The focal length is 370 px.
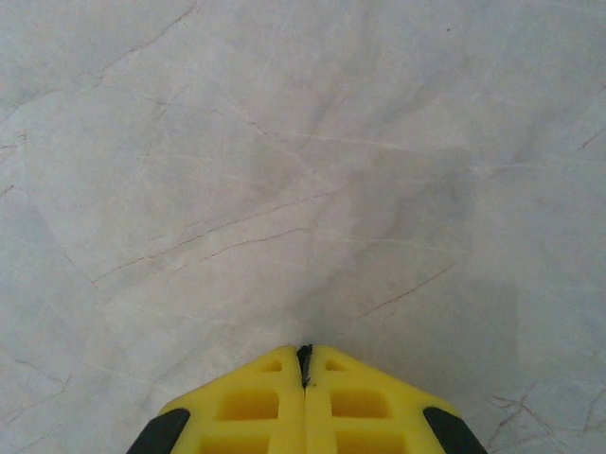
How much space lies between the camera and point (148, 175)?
0.339ft

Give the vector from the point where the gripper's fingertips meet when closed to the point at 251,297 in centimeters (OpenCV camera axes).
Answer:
(-1.4, -1.7, 0.6)

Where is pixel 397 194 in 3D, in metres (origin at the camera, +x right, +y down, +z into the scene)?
(0.023, -0.008, 0.087)

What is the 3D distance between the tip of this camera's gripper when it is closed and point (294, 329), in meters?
0.010

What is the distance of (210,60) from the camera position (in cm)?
9.5

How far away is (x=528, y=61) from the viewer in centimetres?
7.7

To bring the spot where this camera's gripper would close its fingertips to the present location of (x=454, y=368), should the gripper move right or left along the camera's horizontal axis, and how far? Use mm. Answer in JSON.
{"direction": "right", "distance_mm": 35}

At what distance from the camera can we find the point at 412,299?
88 millimetres

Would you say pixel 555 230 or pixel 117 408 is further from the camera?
pixel 117 408

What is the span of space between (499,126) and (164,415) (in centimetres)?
8.7

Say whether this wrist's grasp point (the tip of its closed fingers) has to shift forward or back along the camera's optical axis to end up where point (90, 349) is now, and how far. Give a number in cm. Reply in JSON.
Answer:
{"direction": "forward", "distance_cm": 2.1}

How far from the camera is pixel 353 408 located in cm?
7.3

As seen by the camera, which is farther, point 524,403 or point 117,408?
point 117,408

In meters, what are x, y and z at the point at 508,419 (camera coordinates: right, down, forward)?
(0.048, 0.044, 0.085)

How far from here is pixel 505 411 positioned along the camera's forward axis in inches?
3.33

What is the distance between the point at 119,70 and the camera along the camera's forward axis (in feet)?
0.337

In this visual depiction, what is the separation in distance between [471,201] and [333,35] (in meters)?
0.050

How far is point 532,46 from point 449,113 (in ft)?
0.067

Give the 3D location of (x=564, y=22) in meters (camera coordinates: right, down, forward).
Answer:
(0.054, -0.042, 0.075)

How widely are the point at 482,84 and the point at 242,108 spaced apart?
0.183 ft

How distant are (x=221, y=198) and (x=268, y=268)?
0.073 ft

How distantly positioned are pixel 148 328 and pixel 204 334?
18 mm

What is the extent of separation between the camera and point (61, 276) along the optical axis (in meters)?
0.115

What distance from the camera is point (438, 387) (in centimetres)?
8.8
